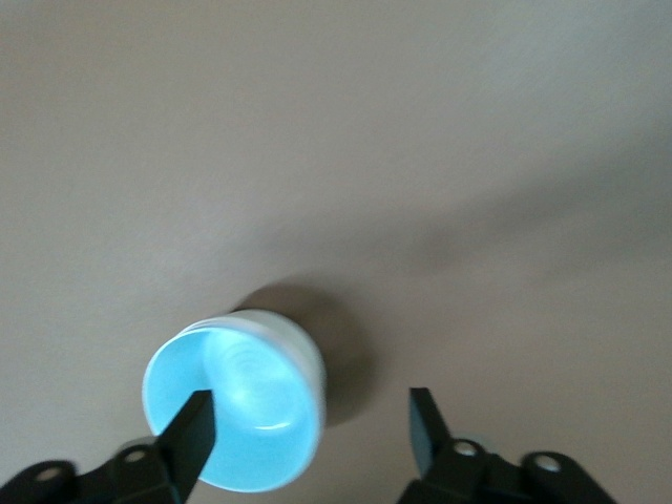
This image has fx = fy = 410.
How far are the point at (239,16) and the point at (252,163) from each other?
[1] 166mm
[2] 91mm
2
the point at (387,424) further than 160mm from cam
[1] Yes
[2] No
1
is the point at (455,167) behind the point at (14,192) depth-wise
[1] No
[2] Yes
1
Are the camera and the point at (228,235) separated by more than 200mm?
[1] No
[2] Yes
2
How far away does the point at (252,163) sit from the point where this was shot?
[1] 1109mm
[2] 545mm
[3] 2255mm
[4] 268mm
4
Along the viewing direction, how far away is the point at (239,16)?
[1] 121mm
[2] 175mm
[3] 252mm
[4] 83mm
3
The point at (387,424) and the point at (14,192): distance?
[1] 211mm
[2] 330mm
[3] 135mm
2
